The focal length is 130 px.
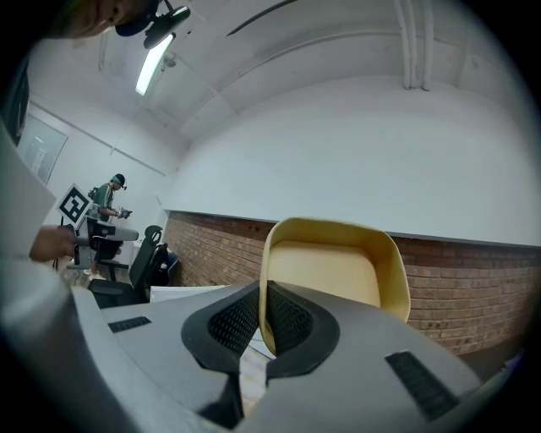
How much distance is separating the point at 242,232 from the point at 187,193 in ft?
4.05

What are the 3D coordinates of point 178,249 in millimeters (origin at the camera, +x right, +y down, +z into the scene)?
(-1351, 492, 1666)

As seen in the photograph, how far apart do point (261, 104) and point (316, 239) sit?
6.866 feet

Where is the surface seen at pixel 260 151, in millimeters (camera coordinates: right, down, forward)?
(-71, -599, 1094)

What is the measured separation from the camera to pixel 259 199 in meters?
0.92

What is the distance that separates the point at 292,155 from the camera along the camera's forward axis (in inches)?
35.14

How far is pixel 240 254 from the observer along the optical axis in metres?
1.04

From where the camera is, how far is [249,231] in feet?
3.50

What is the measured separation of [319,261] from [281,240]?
5.3 cm

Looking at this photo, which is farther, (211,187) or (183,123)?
(183,123)

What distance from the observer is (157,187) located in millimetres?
2127

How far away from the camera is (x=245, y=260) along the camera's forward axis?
997 mm

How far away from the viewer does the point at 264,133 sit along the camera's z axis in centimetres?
117.2

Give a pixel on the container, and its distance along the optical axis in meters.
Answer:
[333, 271], 0.139 meters

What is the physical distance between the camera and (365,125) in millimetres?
651

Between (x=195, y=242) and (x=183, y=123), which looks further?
(x=183, y=123)

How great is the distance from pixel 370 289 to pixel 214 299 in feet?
0.62
